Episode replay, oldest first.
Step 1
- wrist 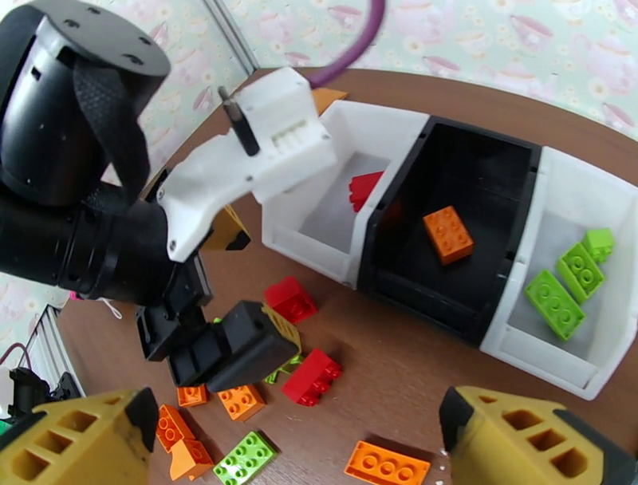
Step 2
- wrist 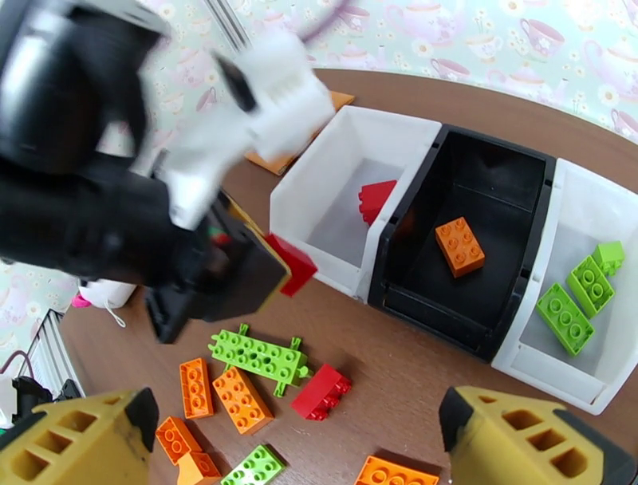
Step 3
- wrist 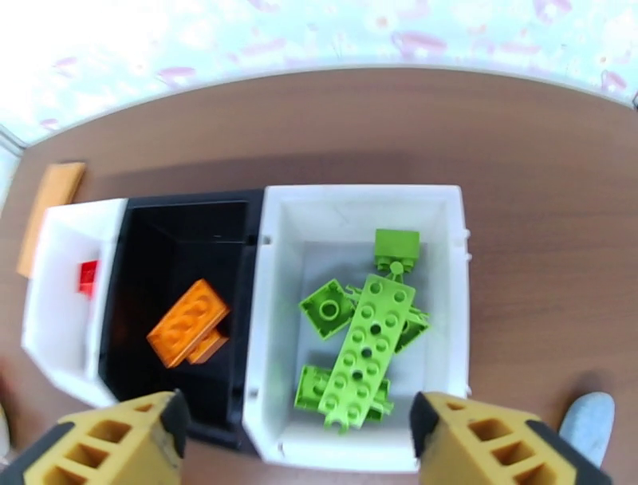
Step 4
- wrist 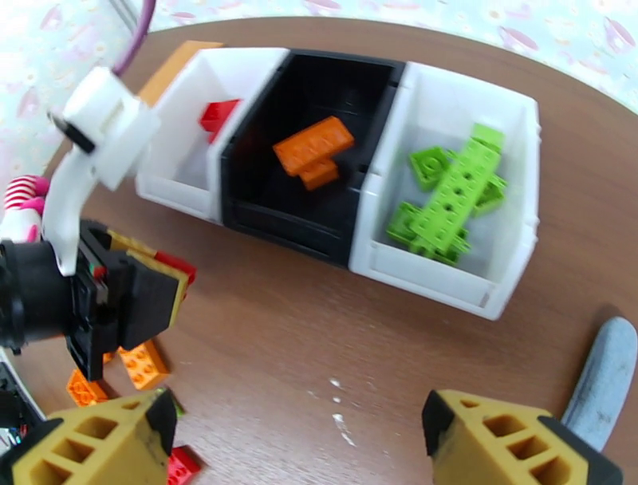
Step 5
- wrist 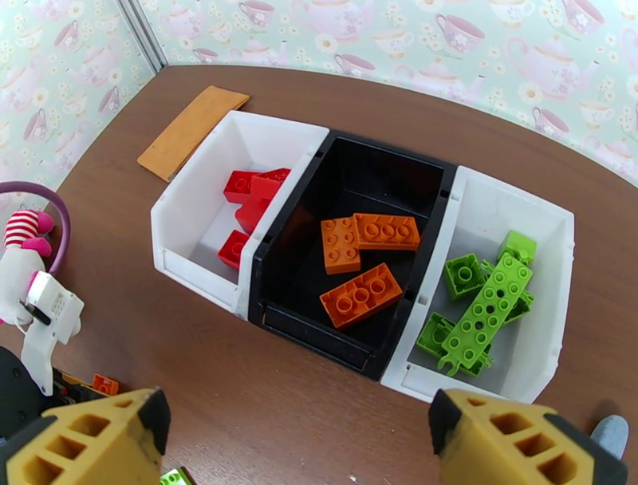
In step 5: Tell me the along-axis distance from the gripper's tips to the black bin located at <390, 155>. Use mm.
223

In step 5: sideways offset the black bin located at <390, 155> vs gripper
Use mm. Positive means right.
+69

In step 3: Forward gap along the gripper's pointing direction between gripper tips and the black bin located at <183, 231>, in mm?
187

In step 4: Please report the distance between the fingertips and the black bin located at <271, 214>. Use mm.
190

